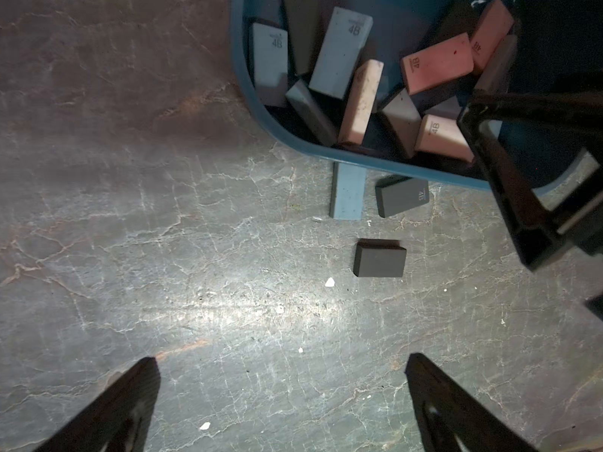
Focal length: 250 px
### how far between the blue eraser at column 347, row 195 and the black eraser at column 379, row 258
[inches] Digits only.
2.4

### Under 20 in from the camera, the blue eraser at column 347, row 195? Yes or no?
Yes

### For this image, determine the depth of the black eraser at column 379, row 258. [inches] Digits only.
8.8

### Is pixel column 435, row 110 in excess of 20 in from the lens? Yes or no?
No

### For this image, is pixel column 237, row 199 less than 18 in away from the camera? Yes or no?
Yes

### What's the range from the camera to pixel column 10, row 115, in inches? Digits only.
5.4

